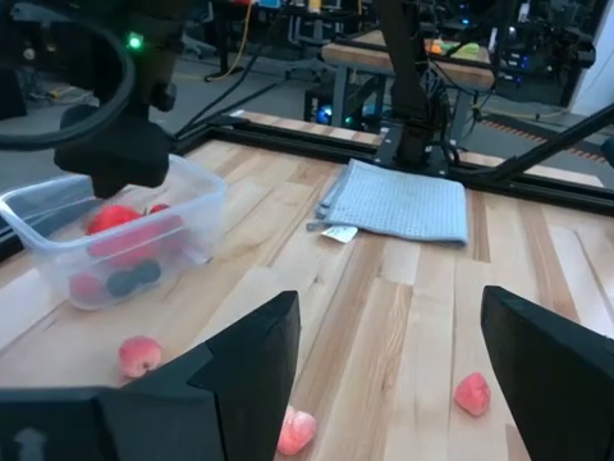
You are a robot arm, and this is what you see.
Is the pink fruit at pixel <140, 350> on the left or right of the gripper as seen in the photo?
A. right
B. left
B

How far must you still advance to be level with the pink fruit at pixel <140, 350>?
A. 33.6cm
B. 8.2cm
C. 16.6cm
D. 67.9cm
C

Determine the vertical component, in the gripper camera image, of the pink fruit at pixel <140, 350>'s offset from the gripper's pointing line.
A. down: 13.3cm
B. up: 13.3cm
A

